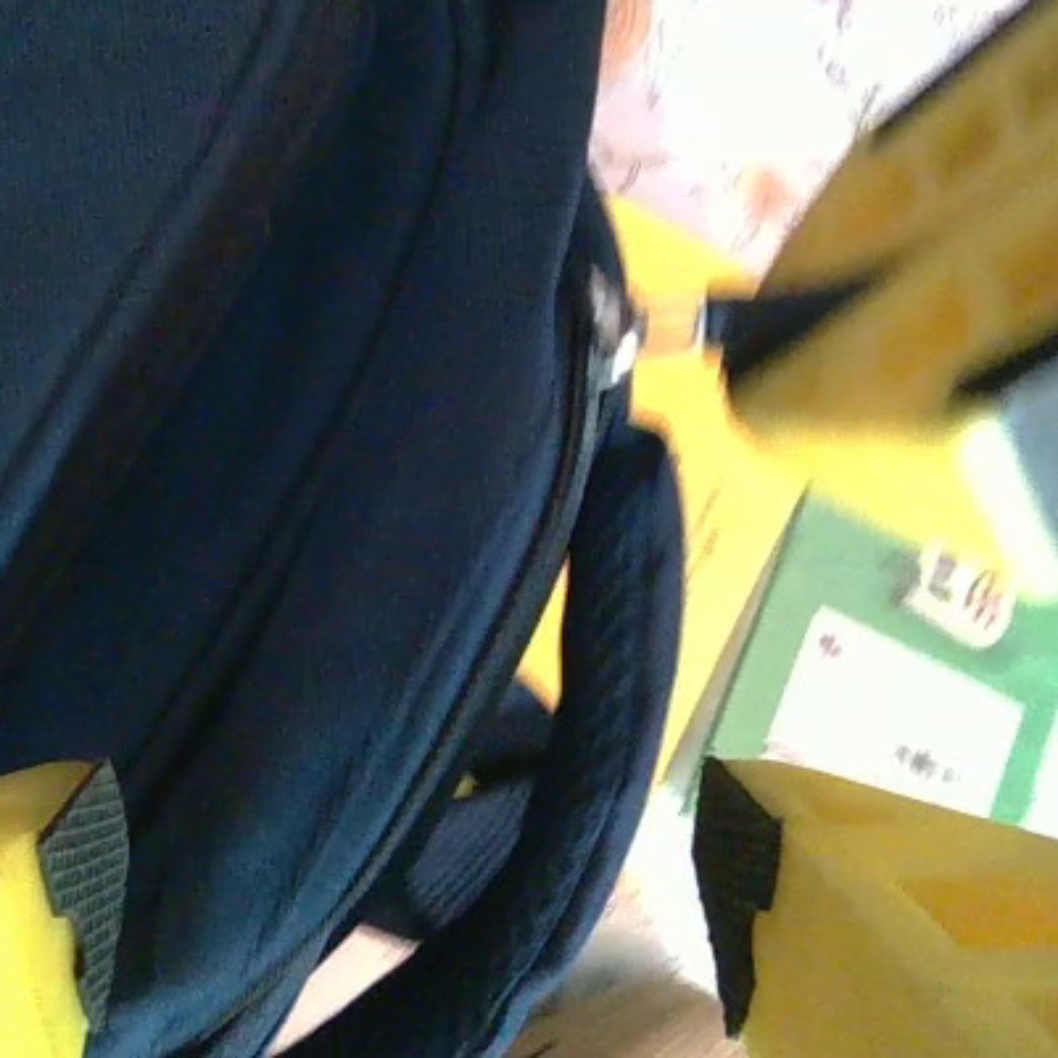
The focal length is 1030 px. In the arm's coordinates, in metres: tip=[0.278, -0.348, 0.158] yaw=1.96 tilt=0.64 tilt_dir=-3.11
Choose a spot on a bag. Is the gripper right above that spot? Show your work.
Bag: pixel (85, 325)
Where the gripper would land: (355, 764)
Error right in the picture ~ -0.031 m
Error up in the picture ~ 0.052 m
Picture right, in the arm's axes = (cos(yaw), sin(yaw)) = (cos(1.96), sin(1.96)) = (-0.379, 0.925)
Picture up, in the arm's axes = (-sin(yaw), cos(yaw)) = (-0.925, -0.379)
Move = error right * picture right + error up * picture up = -0.031 * (-0.379, 0.925) + 0.052 * (-0.925, -0.379) = (-0.036, -0.048) m
Goal = tip + move = (0.278, -0.348) + (-0.036, -0.048) = (0.242, -0.396) m
Length of the move = sqrt((-0.036)**2 + (-0.048)**2) = 0.060 m
Lined up (within 0.02 m)? 0.060 >= 0.02, so no
